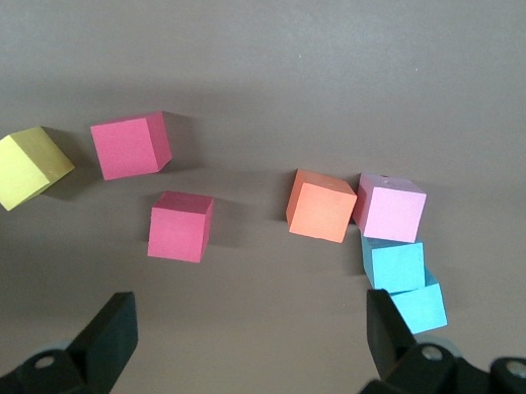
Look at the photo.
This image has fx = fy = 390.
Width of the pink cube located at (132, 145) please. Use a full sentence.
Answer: For the pink cube located at (132, 145), the width is 7.8cm.
